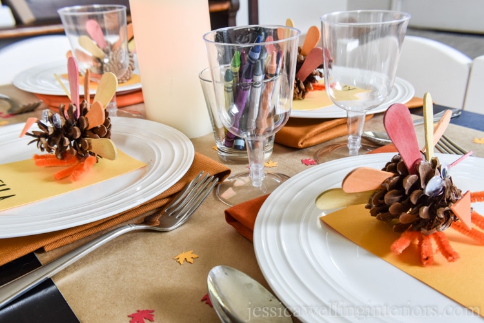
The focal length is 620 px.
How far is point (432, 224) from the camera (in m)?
0.47
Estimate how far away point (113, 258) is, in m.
0.51
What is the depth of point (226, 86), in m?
0.55
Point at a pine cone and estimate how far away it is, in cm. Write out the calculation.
Pixel: (413, 198)
Edge pixels: (377, 190), (455, 216)
Size in the image = sqrt((455 - 377)^2 + (216 - 190)^2) = 82 px
True size: about 6.3 cm
Distance from the camera = focal length * true size / size in the image = 620 * 6.3 / 82 = 47.6 cm
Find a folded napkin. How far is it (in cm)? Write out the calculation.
Pixel: (319, 128)
Edge pixels: (274, 140), (423, 104)
Size in the image = sqrt((423 - 274)^2 + (140 - 104)^2) = 153 px
True size: about 16.8 cm
Distance from the camera = focal length * true size / size in the image = 620 * 16.8 / 153 = 68.1 cm
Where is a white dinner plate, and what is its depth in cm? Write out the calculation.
Pixel: (51, 84)
Edge pixels: (14, 78), (141, 86)
Size in the image = sqrt((141 - 14)^2 + (86 - 78)^2) = 127 px
True size: about 18.6 cm
Distance from the camera = focal length * true size / size in the image = 620 * 18.6 / 127 = 90.8 cm
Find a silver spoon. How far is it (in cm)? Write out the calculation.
Pixel: (418, 121)
Edge pixels: (361, 135), (461, 110)
Size in the image = sqrt((461 - 361)^2 + (135 - 110)^2) = 103 px
True size: about 11.2 cm
Distance from the camera = focal length * true size / size in the image = 620 * 11.2 / 103 = 67.4 cm
